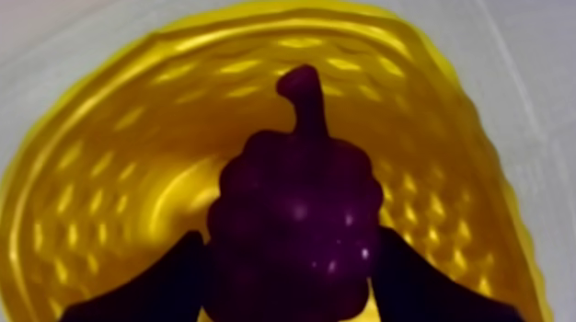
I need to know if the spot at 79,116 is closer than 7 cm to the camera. no
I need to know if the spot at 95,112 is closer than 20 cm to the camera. yes
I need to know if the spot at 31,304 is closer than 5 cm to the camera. no
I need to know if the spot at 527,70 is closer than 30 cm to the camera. yes
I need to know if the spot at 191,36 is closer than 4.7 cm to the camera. no
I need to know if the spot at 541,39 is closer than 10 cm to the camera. no
